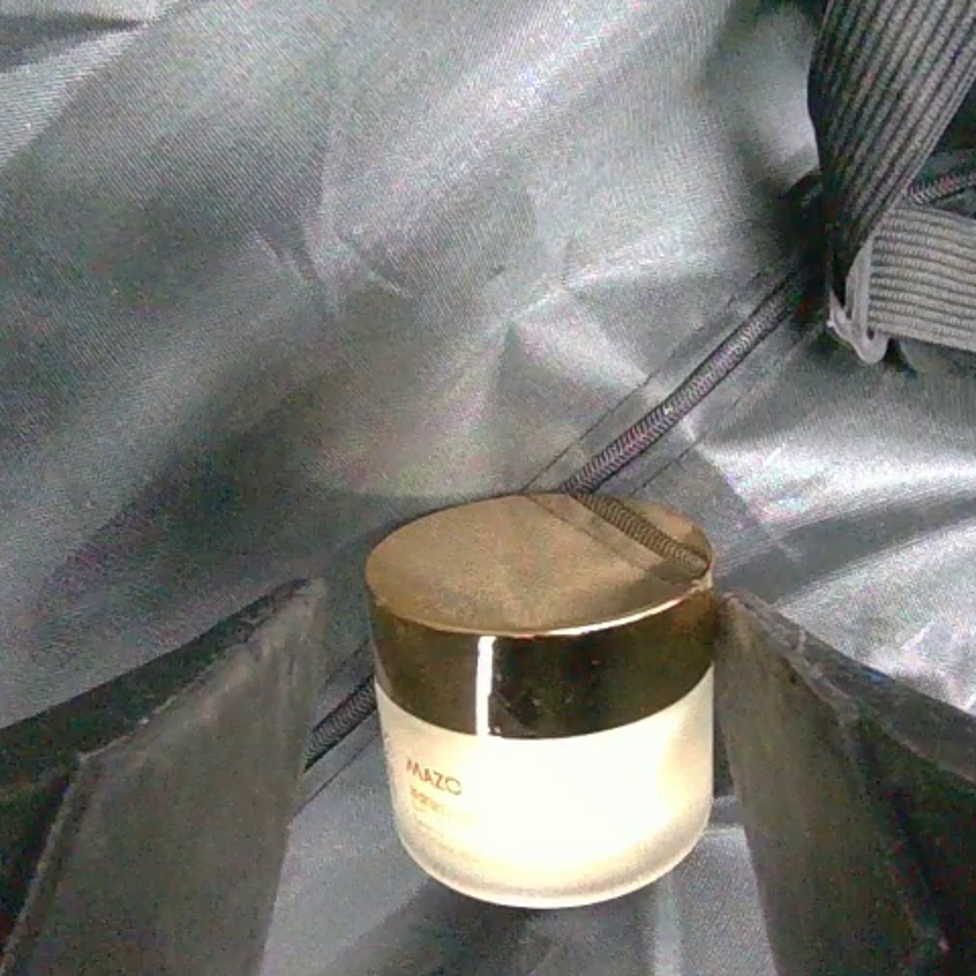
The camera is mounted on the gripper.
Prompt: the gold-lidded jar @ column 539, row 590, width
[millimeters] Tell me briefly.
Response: The gold-lidded jar @ column 539, row 590: about 50 millimeters.

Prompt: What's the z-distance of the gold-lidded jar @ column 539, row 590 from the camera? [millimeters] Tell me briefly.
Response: It's roughly 128 millimeters from the lens.

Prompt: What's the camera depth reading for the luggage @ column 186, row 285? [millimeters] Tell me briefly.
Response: Maybe 128 millimeters.

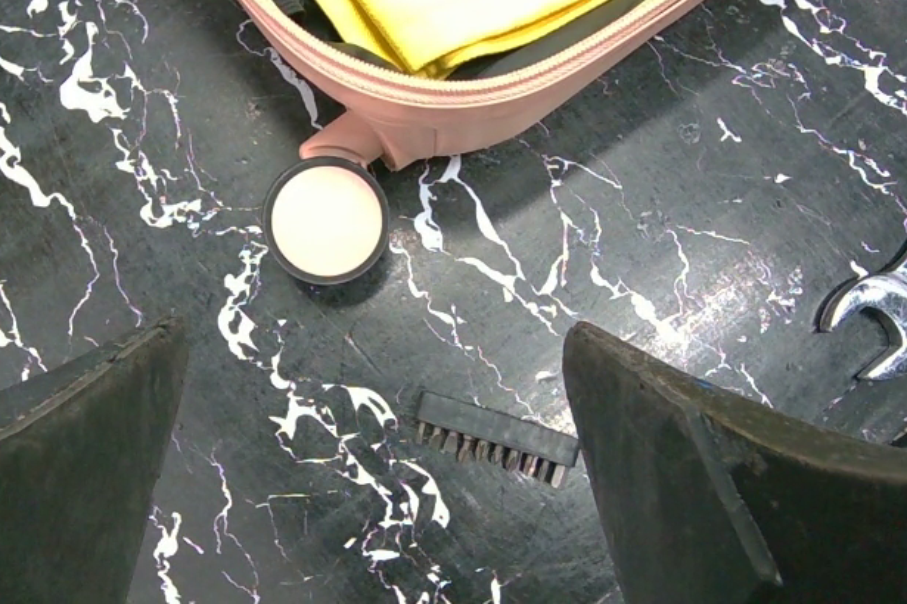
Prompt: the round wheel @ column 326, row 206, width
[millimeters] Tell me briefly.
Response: The round wheel @ column 326, row 206: about 51 millimeters.

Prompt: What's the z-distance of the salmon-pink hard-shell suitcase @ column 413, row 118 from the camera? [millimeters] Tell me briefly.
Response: It's roughly 220 millimeters from the lens.

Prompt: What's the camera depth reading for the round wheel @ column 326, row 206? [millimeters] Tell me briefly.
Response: Maybe 266 millimeters.

